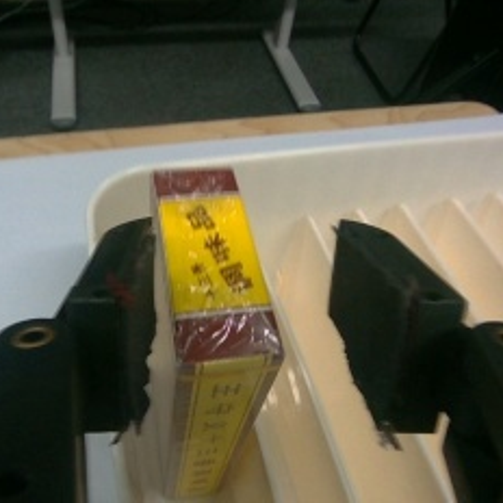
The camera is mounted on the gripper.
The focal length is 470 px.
Edge to edge, how wide is the yellow-and-red box? Report lengths in cm. No need to be exact. Tell me briefly. About 2 centimetres across.
In the real world, how long is the yellow-and-red box? Report lengths in cm. No need to be exact. Tell me briefly. Probably 8 centimetres.
From where this photo was taken, how far away is the yellow-and-red box? Report lengths in cm. No need to be exact. Tell me briefly. Estimated at 10 centimetres.
